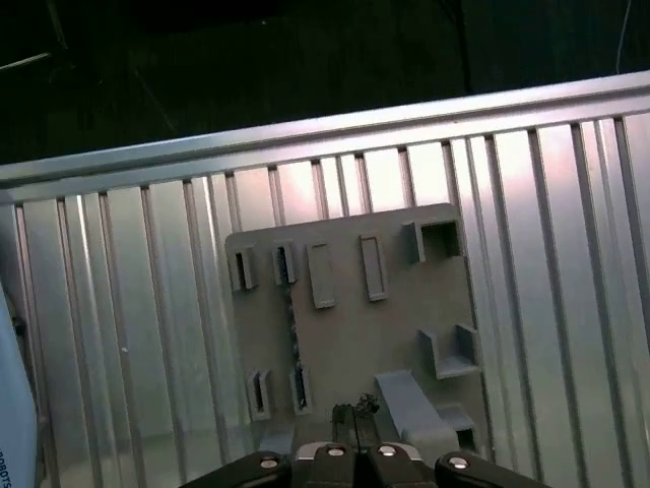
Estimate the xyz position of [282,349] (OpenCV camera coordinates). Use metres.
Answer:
(-0.036, 0.088, 0.358)

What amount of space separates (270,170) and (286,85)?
899mm

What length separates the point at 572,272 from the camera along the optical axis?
0.36 m

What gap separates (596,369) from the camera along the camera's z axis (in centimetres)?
36.0

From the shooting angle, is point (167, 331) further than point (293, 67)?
No

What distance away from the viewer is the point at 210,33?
46.48 inches

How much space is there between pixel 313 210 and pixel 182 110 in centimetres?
98.2

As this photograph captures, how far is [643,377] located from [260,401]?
0.34m

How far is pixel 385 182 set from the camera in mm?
364

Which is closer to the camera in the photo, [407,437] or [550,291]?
[407,437]

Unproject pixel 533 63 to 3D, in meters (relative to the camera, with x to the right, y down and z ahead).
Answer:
(0.620, -0.549, 1.175)

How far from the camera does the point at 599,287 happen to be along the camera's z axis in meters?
0.36

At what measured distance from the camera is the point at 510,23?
117.9cm

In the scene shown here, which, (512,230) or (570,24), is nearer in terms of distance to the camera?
(512,230)

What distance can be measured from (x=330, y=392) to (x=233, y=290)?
0.13m

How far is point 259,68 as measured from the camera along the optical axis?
117.6 centimetres

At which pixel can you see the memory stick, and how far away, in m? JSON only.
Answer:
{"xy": [296, 337], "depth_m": 0.354}

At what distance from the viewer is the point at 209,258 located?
0.36 metres
